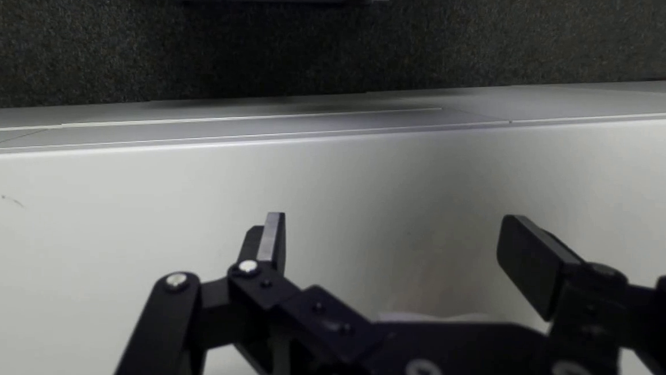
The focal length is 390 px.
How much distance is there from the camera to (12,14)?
1.037 metres

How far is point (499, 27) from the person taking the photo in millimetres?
1301

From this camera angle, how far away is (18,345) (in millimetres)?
390

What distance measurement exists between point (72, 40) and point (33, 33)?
0.103 metres

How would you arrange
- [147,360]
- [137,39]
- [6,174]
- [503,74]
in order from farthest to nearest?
[503,74] > [137,39] > [6,174] > [147,360]

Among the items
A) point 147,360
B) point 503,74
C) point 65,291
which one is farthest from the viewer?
point 503,74

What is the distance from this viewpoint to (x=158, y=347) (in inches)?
3.28

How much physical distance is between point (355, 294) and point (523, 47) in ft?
4.038

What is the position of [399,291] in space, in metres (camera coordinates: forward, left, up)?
(0.447, -0.074, -0.117)

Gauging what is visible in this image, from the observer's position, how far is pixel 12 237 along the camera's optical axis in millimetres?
361

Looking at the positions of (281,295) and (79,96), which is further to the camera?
(79,96)

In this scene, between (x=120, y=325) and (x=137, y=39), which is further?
(x=137, y=39)

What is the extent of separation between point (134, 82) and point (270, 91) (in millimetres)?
405

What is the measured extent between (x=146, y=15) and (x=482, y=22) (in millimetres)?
1039

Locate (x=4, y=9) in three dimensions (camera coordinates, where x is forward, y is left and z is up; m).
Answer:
(1.031, 0.904, 0.490)

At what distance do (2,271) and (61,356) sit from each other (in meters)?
0.107

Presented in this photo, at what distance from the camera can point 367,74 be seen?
1.271 meters

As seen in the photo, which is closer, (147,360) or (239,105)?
(147,360)

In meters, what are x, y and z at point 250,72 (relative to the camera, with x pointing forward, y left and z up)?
(1.199, 0.255, 0.357)

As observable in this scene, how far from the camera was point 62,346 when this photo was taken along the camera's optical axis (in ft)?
1.307

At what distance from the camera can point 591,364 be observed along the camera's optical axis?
7.4 centimetres

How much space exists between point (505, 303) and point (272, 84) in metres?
0.960

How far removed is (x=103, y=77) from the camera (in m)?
1.121
